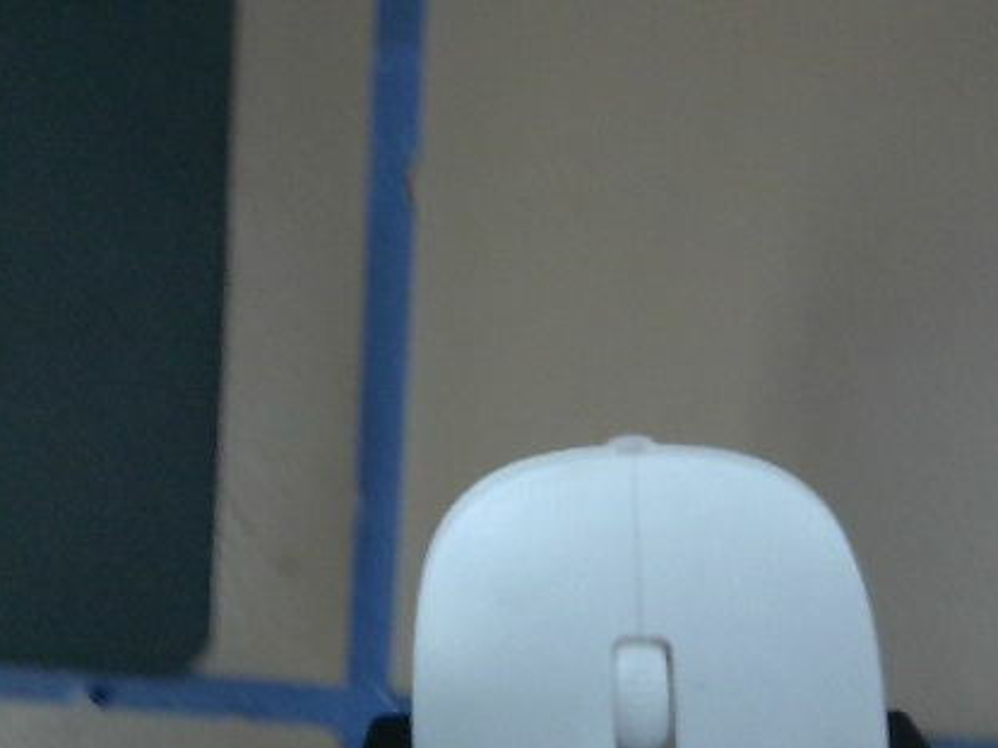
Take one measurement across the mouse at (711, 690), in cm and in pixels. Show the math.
Actual span ≈ 5.8 cm
Opposite edges: (414, 690), (881, 690)
Apparent span = 881 - 414 = 467 px
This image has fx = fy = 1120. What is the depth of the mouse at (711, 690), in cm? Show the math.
Distance from the camera = focal length * actual span / apparent span = 1120 * 5.8 / 467 = 13.9 cm
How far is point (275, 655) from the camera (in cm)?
24.2
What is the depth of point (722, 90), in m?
0.221
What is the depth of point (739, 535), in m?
0.139
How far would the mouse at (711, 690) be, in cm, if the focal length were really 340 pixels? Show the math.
Distance from the camera = focal length * actual span / apparent span = 340 * 5.8 / 467 = 4.2 cm
